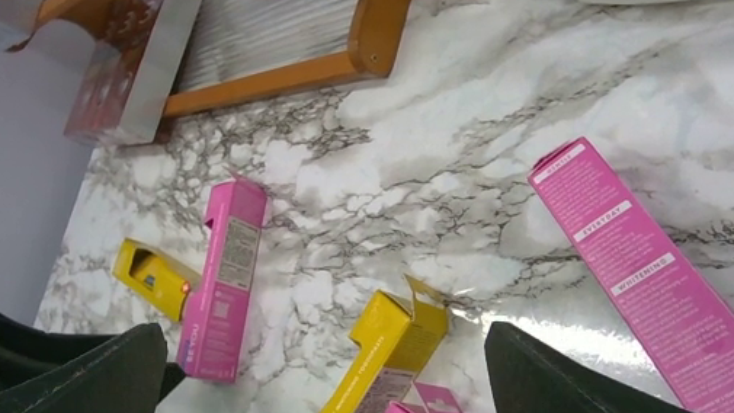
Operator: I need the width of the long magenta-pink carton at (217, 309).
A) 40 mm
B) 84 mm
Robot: A) 40 mm
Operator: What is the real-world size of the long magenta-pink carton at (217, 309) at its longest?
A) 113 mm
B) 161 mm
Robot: B) 161 mm
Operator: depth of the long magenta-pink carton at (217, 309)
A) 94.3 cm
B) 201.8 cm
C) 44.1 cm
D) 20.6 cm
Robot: C) 44.1 cm
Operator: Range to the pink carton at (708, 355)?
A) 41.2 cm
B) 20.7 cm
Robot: B) 20.7 cm
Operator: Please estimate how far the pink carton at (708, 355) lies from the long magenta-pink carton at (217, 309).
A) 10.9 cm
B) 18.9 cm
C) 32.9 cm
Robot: C) 32.9 cm
